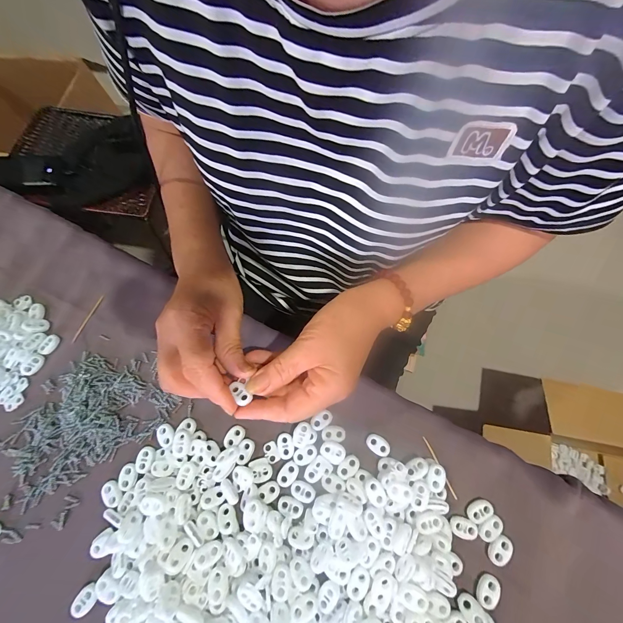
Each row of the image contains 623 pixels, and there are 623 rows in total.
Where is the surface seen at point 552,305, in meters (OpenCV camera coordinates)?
(0.965, -0.022, 1.196)

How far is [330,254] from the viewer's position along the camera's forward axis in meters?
0.306

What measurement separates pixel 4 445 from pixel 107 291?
0.566ft

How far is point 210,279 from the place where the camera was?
0.257m

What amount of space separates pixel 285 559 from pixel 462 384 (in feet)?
4.225

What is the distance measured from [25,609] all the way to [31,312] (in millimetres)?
278

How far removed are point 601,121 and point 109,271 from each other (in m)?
0.440

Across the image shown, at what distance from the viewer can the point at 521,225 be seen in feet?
0.909

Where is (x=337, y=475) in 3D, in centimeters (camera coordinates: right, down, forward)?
(2.3, 14.8, 26.8)

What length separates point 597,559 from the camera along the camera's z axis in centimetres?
24.1

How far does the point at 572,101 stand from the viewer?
15.6 cm

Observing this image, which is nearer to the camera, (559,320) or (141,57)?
(141,57)

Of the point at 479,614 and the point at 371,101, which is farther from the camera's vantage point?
the point at 479,614

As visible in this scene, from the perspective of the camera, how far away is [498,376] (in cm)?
78.4

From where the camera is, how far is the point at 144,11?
0.612 feet

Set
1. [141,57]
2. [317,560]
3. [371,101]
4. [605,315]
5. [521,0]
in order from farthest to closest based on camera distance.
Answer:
[605,315] > [317,560] > [141,57] > [371,101] > [521,0]

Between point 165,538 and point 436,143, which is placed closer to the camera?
point 436,143

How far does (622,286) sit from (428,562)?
1352 millimetres

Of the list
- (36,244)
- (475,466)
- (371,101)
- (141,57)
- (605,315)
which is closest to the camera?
(371,101)

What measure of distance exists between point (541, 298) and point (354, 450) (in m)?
1.328

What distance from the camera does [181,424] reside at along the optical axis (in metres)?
0.284

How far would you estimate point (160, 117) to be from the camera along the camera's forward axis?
11.25 inches

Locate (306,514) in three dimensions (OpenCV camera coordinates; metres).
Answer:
(-0.004, 0.176, 0.258)
